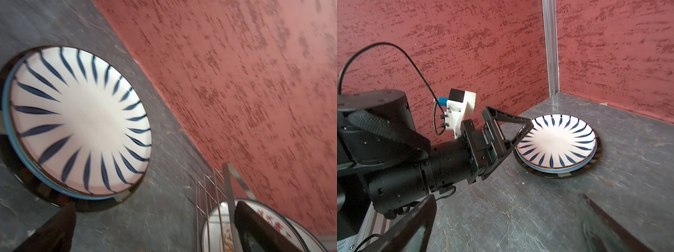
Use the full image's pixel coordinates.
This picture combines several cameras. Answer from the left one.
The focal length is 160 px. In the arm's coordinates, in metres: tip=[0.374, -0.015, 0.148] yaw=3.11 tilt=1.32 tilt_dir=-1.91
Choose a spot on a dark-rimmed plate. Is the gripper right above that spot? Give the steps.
Dark-rimmed plate: pixel (2, 150)
Where the gripper would land: (48, 236)
Error right in the image ≈ -0.072 m
Error up in the image ≈ 0.050 m
Image right, in the arm's axes = (cos(yaw), sin(yaw)) = (cos(3.11), sin(3.11)) = (-1.000, 0.032)
Image up, in the arm's axes = (-sin(yaw), cos(yaw)) = (-0.032, -1.000)
Move = error right * image right + error up * image up = -0.072 * (-1.000, 0.032) + 0.050 * (-0.032, -1.000) = (0.070, -0.052) m
Goal = tip + move = (0.374, -0.015) + (0.070, -0.052) = (0.444, -0.067) m
Length of the move = sqrt(0.070^2 + (-0.052)^2) = 0.087 m
Lined up (within 0.02 m)? 0.087 >= 0.02, so no
